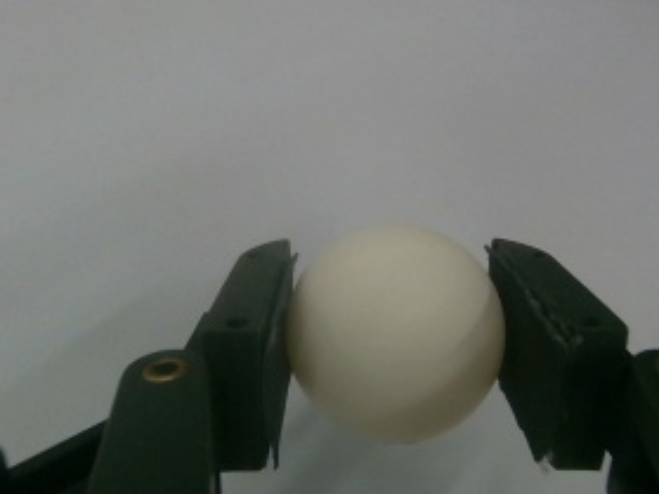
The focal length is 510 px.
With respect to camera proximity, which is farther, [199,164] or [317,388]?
[199,164]

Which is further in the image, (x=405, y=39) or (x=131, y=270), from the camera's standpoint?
(x=405, y=39)

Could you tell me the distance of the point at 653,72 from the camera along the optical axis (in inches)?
10.47

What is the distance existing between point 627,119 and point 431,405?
217mm

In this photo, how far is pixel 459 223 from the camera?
183 mm

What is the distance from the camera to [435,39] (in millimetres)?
255

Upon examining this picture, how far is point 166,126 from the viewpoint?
0.19 m

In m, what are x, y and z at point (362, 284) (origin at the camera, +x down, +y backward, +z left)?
(0.006, -0.076, -0.005)

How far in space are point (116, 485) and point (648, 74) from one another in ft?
1.00

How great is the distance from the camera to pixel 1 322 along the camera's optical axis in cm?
13.8

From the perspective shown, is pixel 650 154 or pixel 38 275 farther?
pixel 650 154

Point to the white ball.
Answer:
(395,329)

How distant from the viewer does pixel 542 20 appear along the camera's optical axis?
28.3 centimetres

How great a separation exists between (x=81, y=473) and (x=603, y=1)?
0.36 m

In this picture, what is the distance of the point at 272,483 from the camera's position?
0.404 feet

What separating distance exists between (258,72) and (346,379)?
17.0 cm

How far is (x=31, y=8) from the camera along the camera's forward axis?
22.3 centimetres

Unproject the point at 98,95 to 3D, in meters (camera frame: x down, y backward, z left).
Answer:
(-0.057, -0.196, 0.088)
